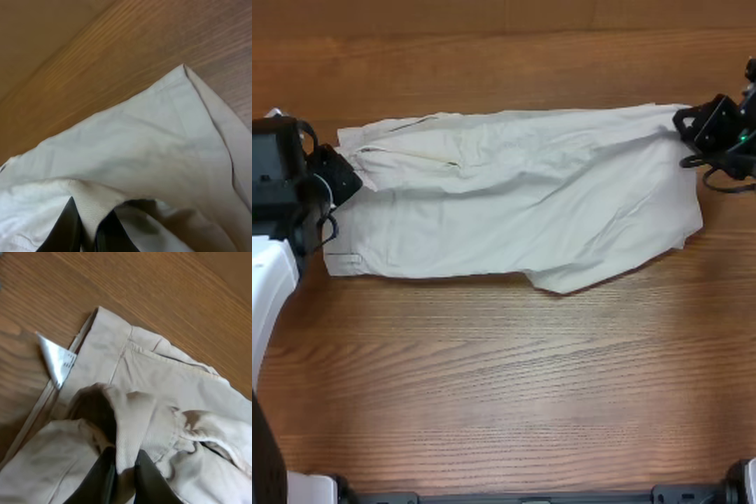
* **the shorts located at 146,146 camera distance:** 272 mm
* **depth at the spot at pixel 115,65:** 318 mm
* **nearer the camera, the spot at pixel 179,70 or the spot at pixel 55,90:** The spot at pixel 179,70
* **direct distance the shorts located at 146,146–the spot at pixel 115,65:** 123 mm
